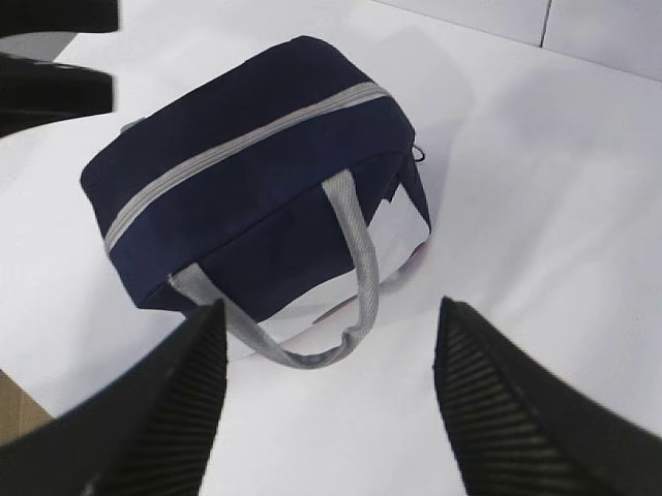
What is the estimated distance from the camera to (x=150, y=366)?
0.089 meters

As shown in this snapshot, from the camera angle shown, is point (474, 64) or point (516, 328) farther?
point (474, 64)

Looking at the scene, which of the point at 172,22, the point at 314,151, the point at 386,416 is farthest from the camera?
the point at 172,22

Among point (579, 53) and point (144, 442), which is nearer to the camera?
point (144, 442)

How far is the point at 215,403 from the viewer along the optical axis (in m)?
0.110

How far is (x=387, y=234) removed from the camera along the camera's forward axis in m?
0.435

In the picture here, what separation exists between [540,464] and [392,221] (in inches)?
14.41

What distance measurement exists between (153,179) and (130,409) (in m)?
0.279

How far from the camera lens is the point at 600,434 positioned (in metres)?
0.068

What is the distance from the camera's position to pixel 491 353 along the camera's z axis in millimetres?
92

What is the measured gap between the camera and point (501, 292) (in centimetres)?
47.7

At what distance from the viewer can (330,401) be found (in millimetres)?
472

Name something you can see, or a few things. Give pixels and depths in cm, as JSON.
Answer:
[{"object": "bag", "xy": [249, 166], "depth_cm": 32.3}]

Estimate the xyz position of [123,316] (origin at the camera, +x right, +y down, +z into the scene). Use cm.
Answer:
(-22.9, 9.6, 55.7)

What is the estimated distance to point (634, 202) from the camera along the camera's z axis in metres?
0.482

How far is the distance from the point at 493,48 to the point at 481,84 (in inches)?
2.03

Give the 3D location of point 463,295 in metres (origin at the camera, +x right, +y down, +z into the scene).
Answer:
(0.124, 0.063, 0.483)

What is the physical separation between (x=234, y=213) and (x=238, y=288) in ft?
0.185
